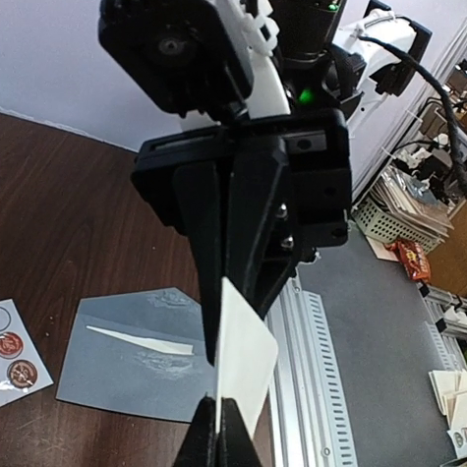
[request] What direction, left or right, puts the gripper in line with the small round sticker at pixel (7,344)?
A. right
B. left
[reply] B.
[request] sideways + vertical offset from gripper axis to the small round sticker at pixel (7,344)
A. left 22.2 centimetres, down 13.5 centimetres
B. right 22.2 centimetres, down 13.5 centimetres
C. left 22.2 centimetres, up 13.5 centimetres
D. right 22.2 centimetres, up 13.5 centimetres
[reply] A.
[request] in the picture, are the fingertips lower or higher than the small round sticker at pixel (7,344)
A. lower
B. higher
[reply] A.
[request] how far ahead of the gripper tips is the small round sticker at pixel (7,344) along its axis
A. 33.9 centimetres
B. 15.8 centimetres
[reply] B.
